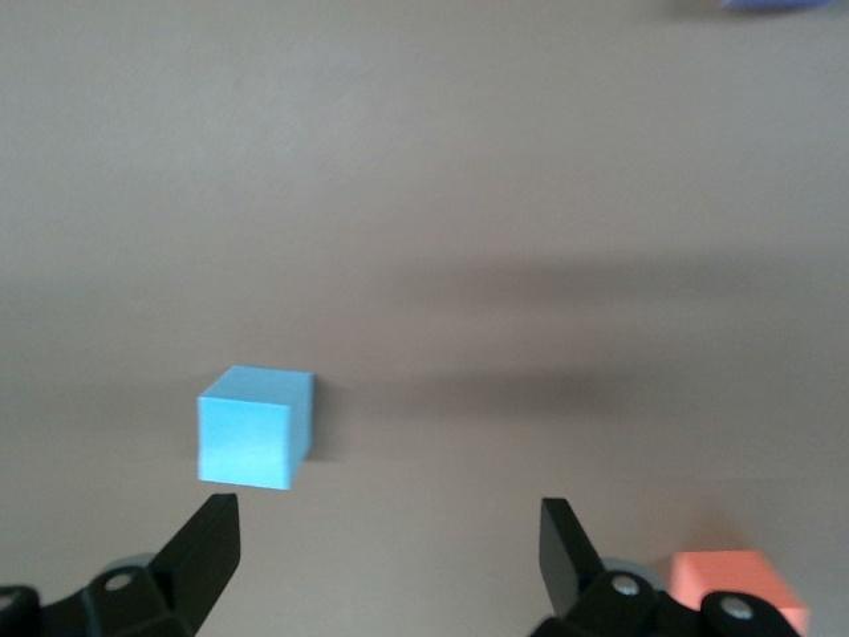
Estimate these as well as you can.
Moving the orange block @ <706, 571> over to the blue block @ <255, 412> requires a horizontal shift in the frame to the left.
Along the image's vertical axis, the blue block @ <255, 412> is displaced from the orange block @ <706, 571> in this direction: up.
